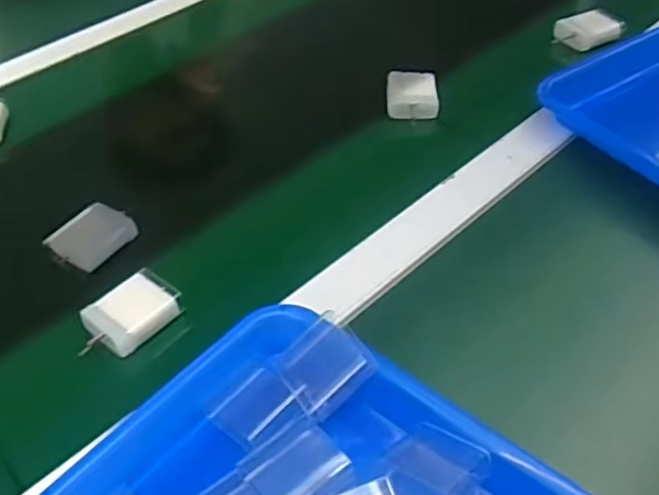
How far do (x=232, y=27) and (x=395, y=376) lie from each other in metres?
0.820

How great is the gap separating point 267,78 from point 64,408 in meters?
0.769

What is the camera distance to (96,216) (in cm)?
47.7

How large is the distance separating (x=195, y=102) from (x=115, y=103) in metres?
0.129

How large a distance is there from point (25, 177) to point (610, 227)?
0.913 meters

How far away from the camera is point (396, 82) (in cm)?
57.9

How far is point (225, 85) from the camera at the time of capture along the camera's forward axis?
1.081 metres

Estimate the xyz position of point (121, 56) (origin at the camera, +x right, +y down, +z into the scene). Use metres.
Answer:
(-0.331, -0.304, 1.051)

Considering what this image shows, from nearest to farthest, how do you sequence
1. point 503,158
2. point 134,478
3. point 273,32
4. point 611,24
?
point 134,478, point 503,158, point 611,24, point 273,32

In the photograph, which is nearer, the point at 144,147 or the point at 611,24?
the point at 611,24

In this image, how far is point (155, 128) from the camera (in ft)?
3.633

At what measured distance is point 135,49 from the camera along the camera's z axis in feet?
3.443

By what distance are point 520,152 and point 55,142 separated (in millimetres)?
828

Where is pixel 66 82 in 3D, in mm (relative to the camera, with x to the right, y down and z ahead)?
(-407, -255, 1020)

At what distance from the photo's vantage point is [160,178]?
3.733ft

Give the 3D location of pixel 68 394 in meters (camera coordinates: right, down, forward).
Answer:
(-0.159, 0.090, 0.402)

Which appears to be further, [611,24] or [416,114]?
[611,24]

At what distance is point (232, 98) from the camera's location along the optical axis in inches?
42.87

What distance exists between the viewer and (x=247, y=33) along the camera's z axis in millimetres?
1041

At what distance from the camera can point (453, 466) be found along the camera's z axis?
336 millimetres

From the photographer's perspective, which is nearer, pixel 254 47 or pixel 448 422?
pixel 448 422

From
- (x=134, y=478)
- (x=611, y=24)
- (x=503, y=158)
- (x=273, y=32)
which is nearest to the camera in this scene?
(x=134, y=478)

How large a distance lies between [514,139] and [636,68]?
0.551 feet
